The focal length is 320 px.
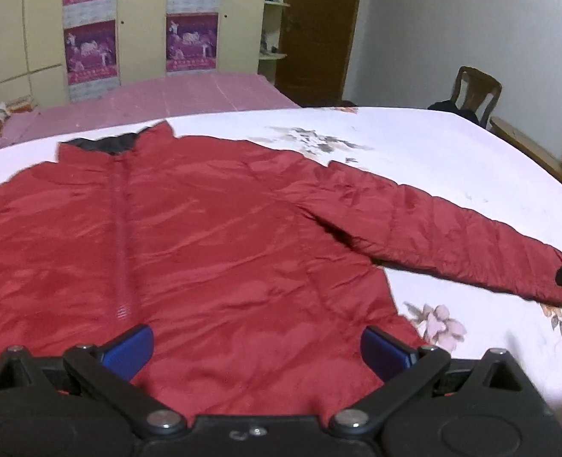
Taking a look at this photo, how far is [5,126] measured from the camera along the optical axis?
1215mm

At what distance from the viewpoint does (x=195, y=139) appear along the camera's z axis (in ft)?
1.424

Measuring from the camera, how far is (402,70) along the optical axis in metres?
2.647

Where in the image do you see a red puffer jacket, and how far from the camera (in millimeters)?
[202,253], 263 millimeters

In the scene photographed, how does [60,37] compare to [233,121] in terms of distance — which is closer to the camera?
[233,121]

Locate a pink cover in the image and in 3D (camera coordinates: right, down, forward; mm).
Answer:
(164, 95), at (-607, -723, 1523)

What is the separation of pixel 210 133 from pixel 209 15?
2.090 meters

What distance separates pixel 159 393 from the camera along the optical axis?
0.161 metres

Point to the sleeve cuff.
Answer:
[553, 278]

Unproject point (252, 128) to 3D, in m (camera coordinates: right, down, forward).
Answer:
(-0.048, -0.178, 0.547)

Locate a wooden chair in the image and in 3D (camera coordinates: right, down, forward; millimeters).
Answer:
(476, 95), at (1471, -1022, 1923)

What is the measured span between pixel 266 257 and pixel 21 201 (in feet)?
0.988

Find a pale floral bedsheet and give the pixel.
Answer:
(437,163)

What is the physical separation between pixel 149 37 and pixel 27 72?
977mm

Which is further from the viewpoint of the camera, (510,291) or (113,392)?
(510,291)

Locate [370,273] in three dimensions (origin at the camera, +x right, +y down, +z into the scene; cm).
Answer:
(7.7, 3.8, 26.6)

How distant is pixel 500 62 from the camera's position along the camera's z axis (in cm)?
171.3

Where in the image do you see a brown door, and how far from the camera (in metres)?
(318,30), 2.784 metres

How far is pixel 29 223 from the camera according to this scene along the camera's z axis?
0.269m

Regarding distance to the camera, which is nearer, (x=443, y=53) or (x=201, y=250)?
(x=201, y=250)

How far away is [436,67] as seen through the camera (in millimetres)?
2293

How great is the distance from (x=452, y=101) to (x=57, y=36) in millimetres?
2932

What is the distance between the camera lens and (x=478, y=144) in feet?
2.235
